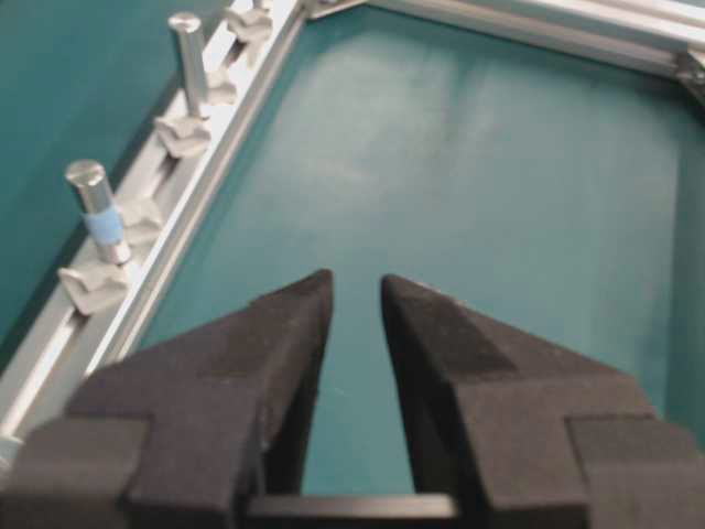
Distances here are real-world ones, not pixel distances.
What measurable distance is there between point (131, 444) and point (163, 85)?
32.5 centimetres

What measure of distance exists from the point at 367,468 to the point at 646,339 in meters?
0.14

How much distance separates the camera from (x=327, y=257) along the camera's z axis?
1.031ft

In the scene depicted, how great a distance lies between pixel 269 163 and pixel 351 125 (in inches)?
1.95

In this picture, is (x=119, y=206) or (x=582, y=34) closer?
(x=119, y=206)

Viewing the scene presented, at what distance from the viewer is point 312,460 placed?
26.4 centimetres

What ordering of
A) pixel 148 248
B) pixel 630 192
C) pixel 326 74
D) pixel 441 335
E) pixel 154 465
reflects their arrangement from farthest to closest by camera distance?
pixel 326 74 → pixel 630 192 → pixel 148 248 → pixel 441 335 → pixel 154 465

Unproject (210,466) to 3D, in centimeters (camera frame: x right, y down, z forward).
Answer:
(-1.2, 2.0, 6.7)

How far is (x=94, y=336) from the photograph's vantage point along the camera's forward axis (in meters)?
0.26

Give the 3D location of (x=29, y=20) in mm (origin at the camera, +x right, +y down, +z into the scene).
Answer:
(-173, -133, 388)

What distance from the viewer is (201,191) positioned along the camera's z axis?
308 mm

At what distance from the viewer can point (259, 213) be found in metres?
0.33

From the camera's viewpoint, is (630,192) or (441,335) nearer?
(441,335)

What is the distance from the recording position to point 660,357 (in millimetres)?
298

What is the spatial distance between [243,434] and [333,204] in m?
0.26

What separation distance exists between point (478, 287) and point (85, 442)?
0.26 m

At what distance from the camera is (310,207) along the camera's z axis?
12.95 inches

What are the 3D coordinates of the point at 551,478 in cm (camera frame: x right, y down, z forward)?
(2.0, 2.1, 6.6)

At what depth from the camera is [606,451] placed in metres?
0.07

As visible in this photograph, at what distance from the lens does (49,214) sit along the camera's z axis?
318mm

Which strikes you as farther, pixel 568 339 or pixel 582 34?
pixel 582 34

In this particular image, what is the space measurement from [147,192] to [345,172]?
9.7cm

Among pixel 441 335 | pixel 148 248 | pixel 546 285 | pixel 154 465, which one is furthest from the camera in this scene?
pixel 546 285
